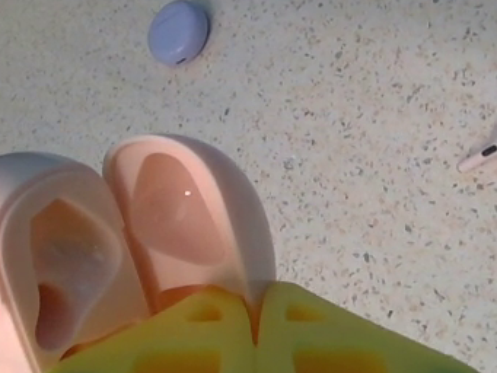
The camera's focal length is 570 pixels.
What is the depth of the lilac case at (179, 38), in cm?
42.0
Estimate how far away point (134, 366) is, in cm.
6.7
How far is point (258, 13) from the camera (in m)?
0.39
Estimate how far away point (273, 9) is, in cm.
38.4
